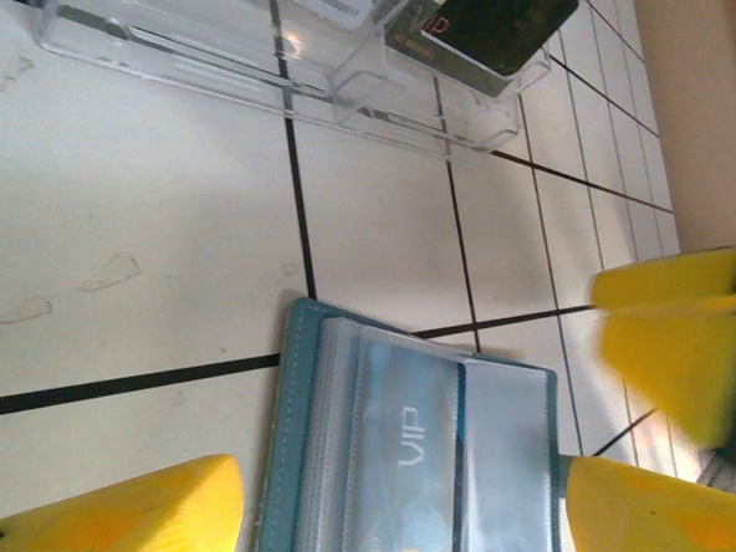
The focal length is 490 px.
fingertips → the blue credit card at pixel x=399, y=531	0.088 meters
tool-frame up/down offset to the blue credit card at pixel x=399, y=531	down 0.074 meters
